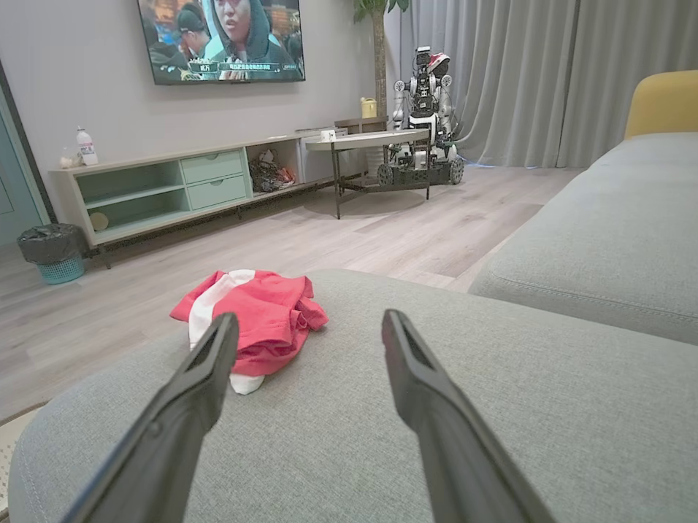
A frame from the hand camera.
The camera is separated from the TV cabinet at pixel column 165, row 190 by 1.94 metres.
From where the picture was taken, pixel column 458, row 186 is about 3.01 metres away.
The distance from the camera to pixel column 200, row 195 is 2.11 metres.
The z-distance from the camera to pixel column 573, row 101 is 3.29 metres.
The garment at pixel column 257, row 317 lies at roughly 0.33 metres from the camera.
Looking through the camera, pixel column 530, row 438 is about 0.25 metres away.
